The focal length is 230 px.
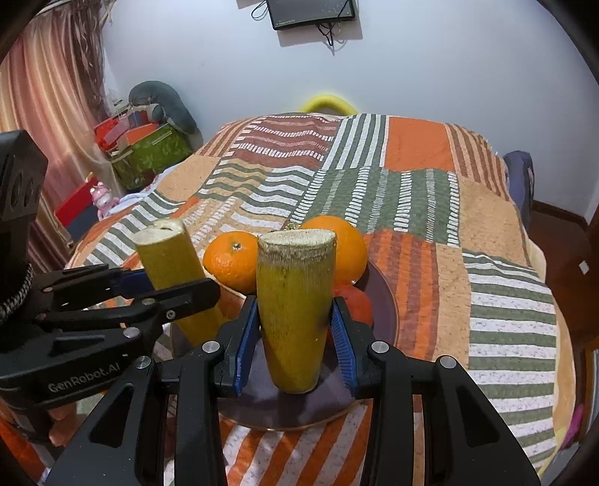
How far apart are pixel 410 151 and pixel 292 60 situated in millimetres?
1001

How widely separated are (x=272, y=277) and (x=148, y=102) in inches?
64.99

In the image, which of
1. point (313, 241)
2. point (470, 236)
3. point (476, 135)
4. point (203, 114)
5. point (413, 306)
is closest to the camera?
point (313, 241)

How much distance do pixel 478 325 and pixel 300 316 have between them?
0.168 m

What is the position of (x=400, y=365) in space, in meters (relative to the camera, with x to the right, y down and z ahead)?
(0.036, 0.039, 0.064)

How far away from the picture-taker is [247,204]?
32.4 centimetres

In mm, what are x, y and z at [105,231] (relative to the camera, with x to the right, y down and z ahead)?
(-338, -29, 317)

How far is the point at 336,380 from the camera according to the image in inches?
5.61

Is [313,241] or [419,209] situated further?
[419,209]

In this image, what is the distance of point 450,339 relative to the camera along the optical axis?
0.145m

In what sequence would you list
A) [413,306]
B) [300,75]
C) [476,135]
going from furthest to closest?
[300,75], [476,135], [413,306]

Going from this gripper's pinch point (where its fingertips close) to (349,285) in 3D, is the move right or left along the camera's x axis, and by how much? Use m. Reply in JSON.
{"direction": "right", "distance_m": 0.040}

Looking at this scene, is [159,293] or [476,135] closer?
[159,293]

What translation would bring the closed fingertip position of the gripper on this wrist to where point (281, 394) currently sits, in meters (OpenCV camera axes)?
(-0.009, 0.069, 0.013)

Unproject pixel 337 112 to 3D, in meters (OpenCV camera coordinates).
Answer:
(0.231, -0.694, 1.029)

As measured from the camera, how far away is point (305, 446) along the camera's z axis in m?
0.114

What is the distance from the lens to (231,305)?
0.574 ft

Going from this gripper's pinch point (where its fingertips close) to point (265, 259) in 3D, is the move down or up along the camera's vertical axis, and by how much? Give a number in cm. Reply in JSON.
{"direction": "up", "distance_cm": 3.2}

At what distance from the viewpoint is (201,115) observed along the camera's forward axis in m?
1.264

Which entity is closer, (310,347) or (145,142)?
(310,347)

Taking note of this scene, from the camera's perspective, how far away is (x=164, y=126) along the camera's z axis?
120.4cm

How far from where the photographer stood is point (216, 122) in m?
1.287

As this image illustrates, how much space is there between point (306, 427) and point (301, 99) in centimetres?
129.8

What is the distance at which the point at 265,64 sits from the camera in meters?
0.935

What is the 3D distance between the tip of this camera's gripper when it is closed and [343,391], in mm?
69

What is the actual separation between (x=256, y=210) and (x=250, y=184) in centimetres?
6.3

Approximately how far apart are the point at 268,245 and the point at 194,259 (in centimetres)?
6.1
